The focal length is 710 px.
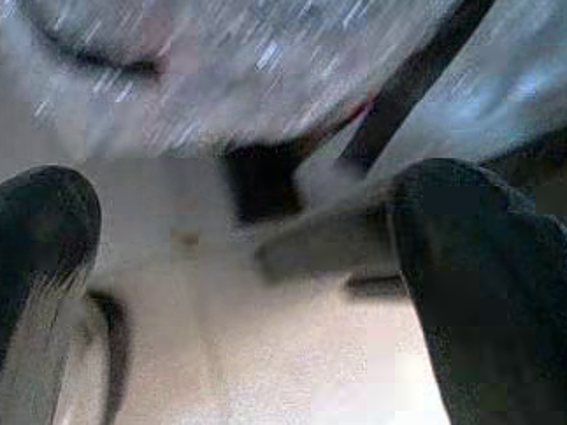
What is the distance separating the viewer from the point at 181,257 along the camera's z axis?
73.6 cm

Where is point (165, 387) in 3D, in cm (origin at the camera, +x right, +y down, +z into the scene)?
(-11.3, 16.4, 69.1)

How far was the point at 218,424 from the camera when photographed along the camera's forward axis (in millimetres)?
691

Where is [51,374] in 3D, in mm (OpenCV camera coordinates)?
(-28, 19, 85)

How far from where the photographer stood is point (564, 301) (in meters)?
0.07

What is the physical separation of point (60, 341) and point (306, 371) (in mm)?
643

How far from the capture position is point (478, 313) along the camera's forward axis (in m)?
0.08

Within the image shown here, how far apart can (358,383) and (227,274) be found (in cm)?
16.2

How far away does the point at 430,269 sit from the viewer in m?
0.10

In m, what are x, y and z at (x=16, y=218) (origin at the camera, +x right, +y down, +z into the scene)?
(-0.031, 0.001, 0.080)

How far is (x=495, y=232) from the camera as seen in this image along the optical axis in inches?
3.25

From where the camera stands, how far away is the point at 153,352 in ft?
2.30

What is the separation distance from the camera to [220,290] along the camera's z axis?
728 millimetres

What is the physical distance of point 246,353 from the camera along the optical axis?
2.344ft
